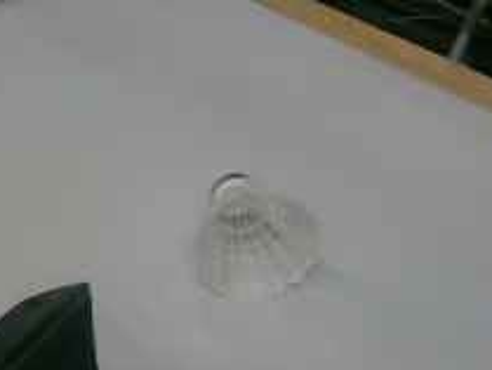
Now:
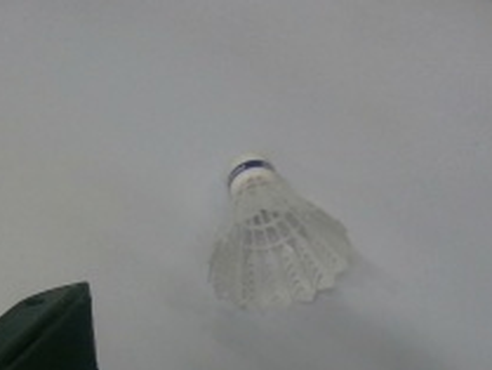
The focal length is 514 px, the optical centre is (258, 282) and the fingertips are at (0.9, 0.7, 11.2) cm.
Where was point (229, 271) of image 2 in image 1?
[209, 266]
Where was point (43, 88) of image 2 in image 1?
[47, 109]
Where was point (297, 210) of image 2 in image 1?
[272, 217]
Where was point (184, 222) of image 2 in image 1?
[170, 225]
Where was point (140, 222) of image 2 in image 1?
[129, 223]
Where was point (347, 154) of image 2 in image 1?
[314, 179]
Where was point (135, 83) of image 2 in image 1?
[129, 111]
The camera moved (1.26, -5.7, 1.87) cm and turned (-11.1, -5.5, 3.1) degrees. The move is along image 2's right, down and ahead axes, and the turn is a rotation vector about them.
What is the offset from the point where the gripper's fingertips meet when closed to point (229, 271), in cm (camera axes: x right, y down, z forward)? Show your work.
Same point in image 1: (209, 266)
Lens distortion: small
Corrected for the turn = (209, 266) rotated by (11.1, 5.5, -3.1) degrees = (254, 166)
Parallax in y = 166 - 271 = -105 px
Pixels from centre = 166 - 282 = -116 px
Depth = (focal length * move down - pixels from centre * move ahead) / parallax = (514 * (-5.7) - (-116) * 1.87) / (-105) = (-2929.8 - (-216.92)) / (-105) = -2712.88 / (-105) = 25.8 cm
Right of the camera = (x - centre x) * depth / focal length = (229 - 258) * 25.8 / 514 = -1.5 cm
Down from the camera = (y - centre y) * depth / focal length = (271 - 282) * 25.8 / 514 = -0.6 cm
Offset = (right, down, depth) - fingertips = (-1.5, -0.6, 25.8) - (0.9, 0.7, 11.2) = (-2.4, -1.3, 14.6) cm
Between the fingers? no
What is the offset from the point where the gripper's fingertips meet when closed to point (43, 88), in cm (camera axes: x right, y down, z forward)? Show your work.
Same point in image 1: (47, 109)
Lens distortion: small
Corrected for the turn = (47, 109) rotated by (11.1, 5.5, -3.1) degrees = (75, 9)
Parallax in y = 9 - 88 = -79 px
Pixels from centre = 9 - 282 = -273 px
Depth = (focal length * move down - pixels from centre * move ahead) / parallax = (514 * (-5.7) - (-273) * 1.87) / (-79) = (-2929.8 - (-510.51)) / (-79) = -2419.29 / (-79) = 30.6 cm
Right of the camera = (x - centre x) * depth / focal length = (43 - 258) * 30.6 / 514 = -12.8 cm
Down from the camera = (y - centre y) * depth / focal length = (88 - 282) * 30.6 / 514 = -11.5 cm
Offset = (right, down, depth) - fingertips = (-12.8, -11.5, 30.6) - (0.9, 0.7, 11.2) = (-13.7, -12.2, 19.4) cm
Between the fingers? no
